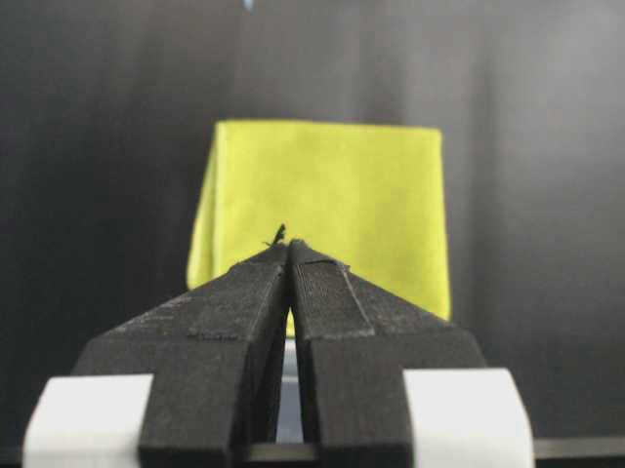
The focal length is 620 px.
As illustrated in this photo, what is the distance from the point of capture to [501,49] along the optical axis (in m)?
0.45

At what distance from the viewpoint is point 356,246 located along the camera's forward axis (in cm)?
39.7

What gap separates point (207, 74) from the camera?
17.45 inches

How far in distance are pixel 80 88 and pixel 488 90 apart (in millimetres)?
291

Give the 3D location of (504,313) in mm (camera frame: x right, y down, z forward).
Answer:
(134, 55, 408)

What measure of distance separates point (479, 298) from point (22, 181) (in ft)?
1.04

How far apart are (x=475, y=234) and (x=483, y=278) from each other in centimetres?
3.1

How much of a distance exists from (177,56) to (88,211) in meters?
0.13

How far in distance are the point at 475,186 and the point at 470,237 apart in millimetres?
37

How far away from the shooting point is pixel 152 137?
43.5 centimetres

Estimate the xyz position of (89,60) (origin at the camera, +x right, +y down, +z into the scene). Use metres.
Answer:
(-0.153, -0.122, 0.446)

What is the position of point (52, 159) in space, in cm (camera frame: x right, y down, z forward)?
(-17.2, -4.9, 42.9)

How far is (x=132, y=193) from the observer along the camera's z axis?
1.390 ft

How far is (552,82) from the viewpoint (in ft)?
1.45

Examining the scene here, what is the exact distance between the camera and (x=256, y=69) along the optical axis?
44.5 centimetres

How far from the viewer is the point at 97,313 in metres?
0.40

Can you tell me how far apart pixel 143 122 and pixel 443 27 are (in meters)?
0.23

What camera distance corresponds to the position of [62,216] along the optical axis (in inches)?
16.45
